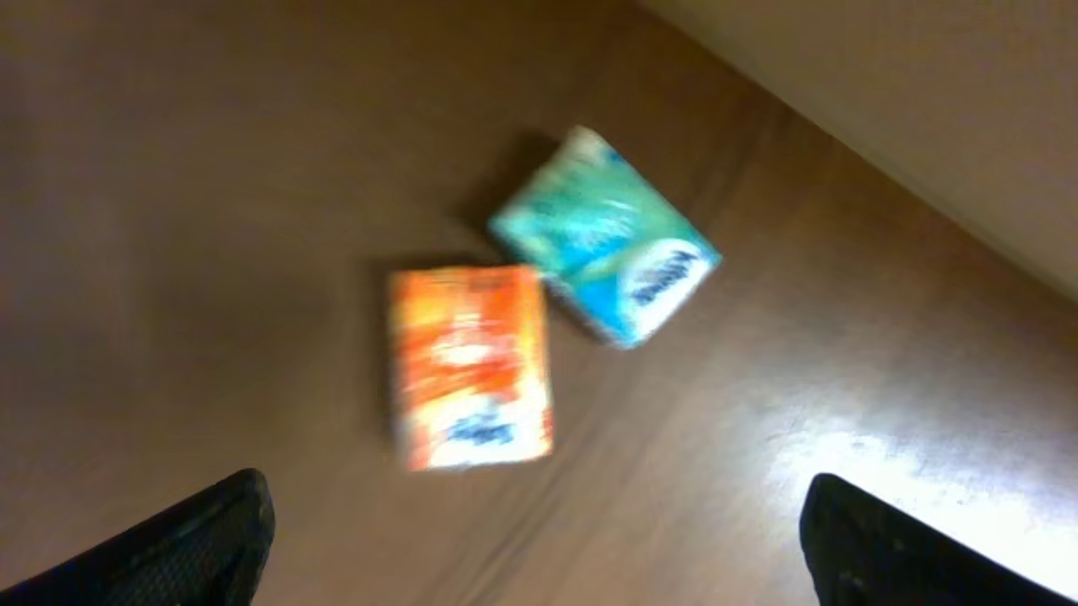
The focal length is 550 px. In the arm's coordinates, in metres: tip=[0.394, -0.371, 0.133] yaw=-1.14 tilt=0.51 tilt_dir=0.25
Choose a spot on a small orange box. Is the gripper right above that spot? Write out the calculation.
Small orange box: pixel (469, 312)
Where the gripper would land: (506, 418)
Error right in the image ≈ -0.014 m
Error up in the image ≈ 0.038 m
Image right, in the arm's axes = (cos(yaw), sin(yaw)) = (cos(-1.14), sin(-1.14)) = (0.418, -0.909)
Image up, in the arm's axes = (-sin(yaw), cos(yaw)) = (0.909, 0.418)
Move = error right * image right + error up * image up = -0.014 * (0.418, -0.909) + 0.038 * (0.909, 0.418) = (0.029, 0.029) m
Target = tip + move = (0.394, -0.371) + (0.029, 0.029) = (0.423, -0.342) m
Length of the move = sqrt(0.029^2 + 0.029^2) = 0.041 m
Lined up (within 0.02 m)? 0.041 >= 0.02, so no
